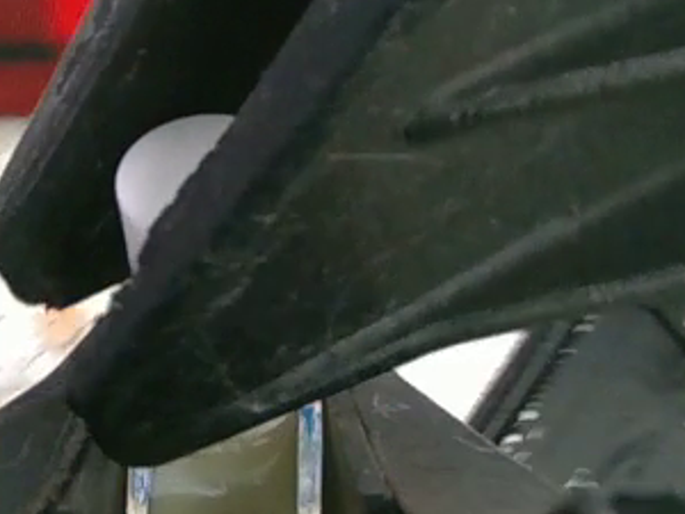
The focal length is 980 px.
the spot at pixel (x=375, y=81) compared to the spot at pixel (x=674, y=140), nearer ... The spot at pixel (x=375, y=81).
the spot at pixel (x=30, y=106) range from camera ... 0.350 metres.
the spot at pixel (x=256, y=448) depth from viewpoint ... 0.101 metres.
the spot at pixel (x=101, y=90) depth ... 0.080 metres.
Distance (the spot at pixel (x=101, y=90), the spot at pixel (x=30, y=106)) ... 0.290 metres.
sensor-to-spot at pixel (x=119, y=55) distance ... 0.079 metres.
